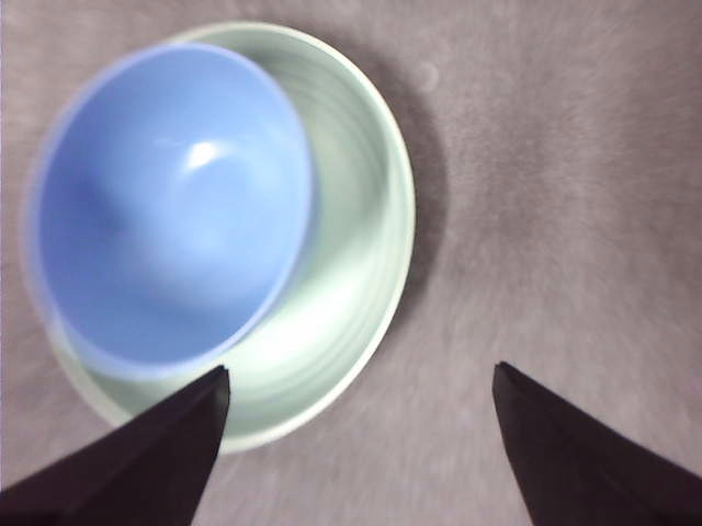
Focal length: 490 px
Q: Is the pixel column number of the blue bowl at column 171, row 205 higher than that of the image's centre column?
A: no
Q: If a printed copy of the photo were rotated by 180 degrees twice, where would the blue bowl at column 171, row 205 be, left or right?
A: left
